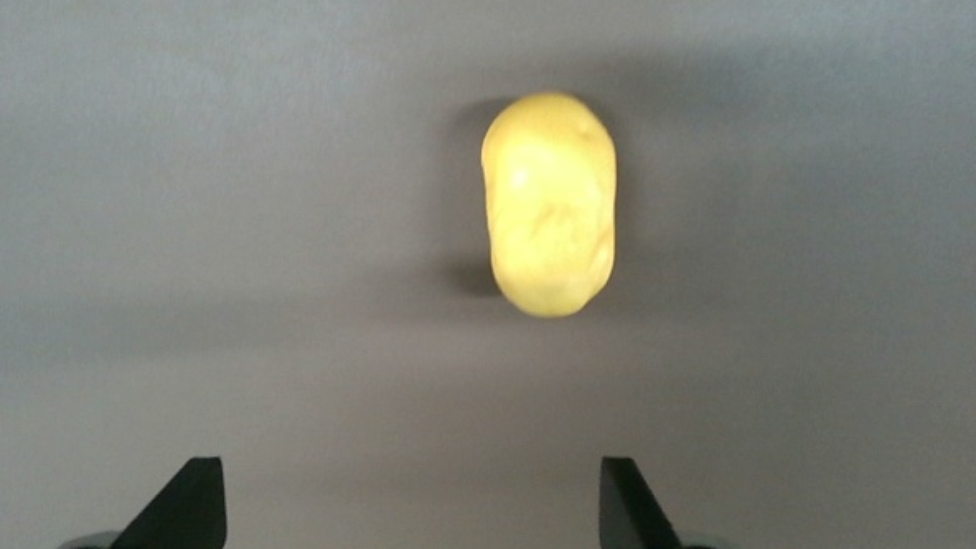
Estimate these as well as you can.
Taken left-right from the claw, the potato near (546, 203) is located 5 centimeters to the right.
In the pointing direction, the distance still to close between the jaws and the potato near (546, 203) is 8 centimeters.
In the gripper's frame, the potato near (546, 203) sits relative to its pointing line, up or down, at 8 centimeters up.
